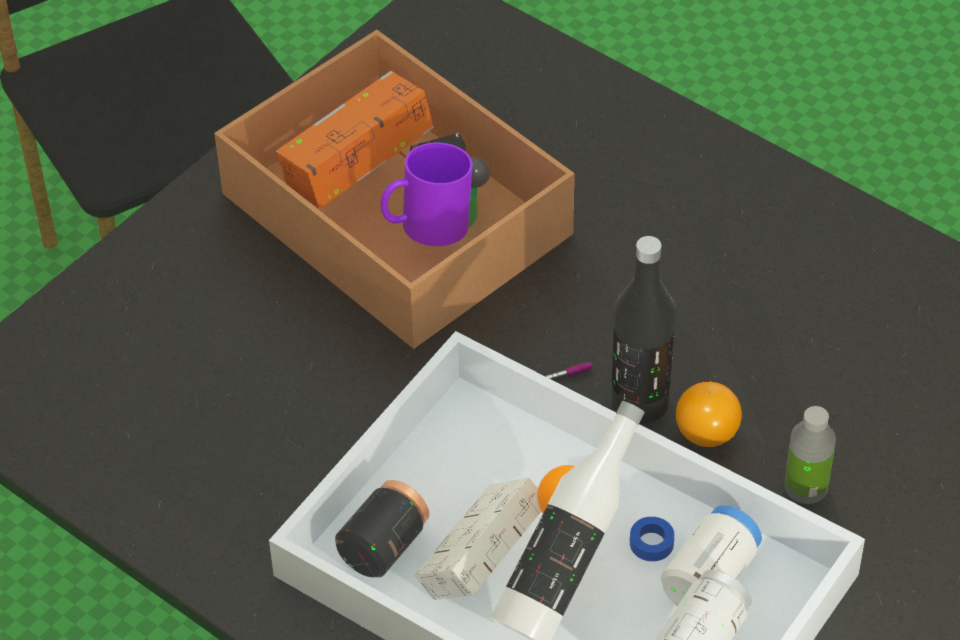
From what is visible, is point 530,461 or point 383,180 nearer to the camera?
point 530,461

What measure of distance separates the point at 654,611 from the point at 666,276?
0.551 meters

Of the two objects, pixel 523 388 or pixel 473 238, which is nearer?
pixel 523 388

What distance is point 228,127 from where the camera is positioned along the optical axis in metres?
3.366

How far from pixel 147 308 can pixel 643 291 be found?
2.361 feet

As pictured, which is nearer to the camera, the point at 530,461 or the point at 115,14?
the point at 530,461

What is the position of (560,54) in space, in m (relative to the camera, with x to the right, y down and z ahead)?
(0.120, -0.394, 3.628)

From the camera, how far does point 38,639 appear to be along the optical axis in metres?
4.063

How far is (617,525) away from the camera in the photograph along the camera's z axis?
3.060m

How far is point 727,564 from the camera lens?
9.643 feet

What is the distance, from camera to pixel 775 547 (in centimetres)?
303.5

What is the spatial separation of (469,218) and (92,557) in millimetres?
1157

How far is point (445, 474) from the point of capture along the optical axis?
3116 mm

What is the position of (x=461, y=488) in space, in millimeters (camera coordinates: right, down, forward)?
(-23, 214, 3101)

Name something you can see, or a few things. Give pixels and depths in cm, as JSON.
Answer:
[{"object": "plug", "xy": [571, 370], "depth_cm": 321.6}]

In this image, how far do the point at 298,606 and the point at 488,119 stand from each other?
77.4cm

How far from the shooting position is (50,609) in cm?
410.2

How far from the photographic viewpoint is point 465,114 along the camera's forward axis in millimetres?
3419
